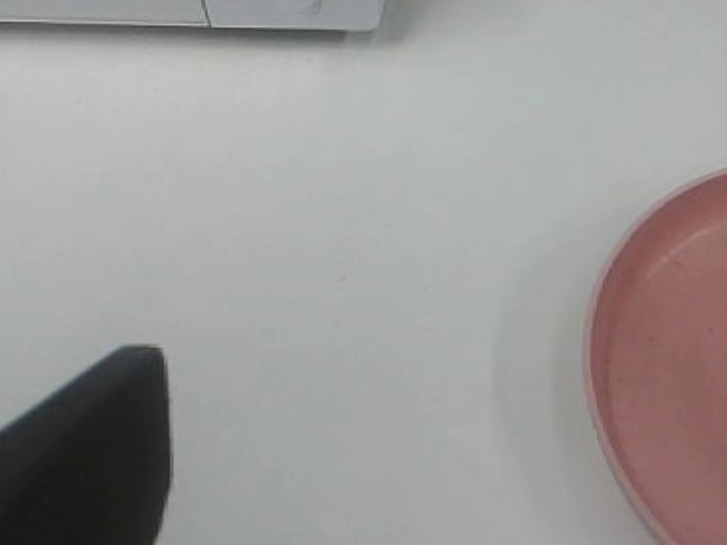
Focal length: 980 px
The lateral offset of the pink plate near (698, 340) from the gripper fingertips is 91 mm to the right.
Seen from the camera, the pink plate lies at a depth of 394 mm.
